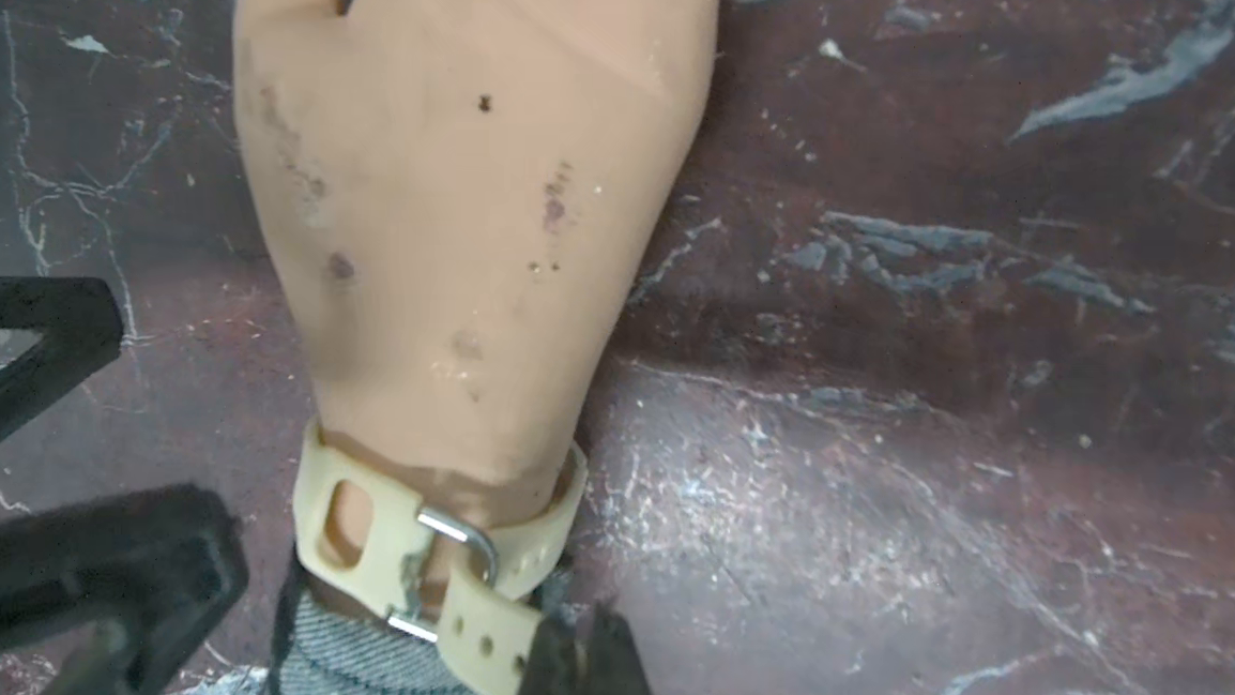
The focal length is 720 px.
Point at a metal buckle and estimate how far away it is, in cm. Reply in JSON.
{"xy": [446, 526], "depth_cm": 12.0}
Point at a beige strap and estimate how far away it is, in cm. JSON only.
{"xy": [482, 633], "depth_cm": 10.5}
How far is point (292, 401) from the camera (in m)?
0.187
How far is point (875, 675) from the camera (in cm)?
14.7
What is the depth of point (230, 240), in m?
0.188
